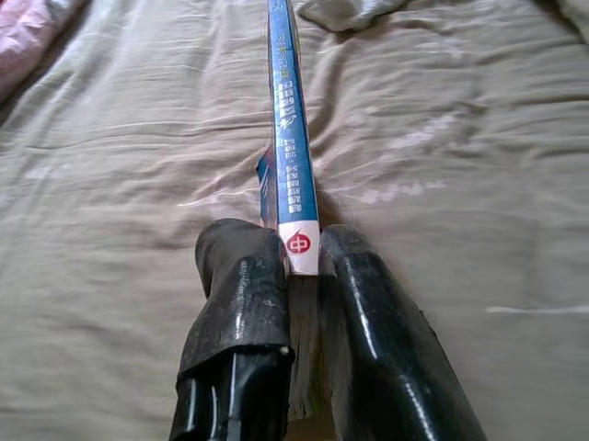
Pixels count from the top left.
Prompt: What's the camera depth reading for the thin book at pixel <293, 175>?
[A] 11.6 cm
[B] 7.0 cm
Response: A

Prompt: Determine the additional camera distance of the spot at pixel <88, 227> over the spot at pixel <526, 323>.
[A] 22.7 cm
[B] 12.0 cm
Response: B

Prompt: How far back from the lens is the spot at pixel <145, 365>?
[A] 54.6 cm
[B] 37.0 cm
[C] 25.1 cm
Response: C

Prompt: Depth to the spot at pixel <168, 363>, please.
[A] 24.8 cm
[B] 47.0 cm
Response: A

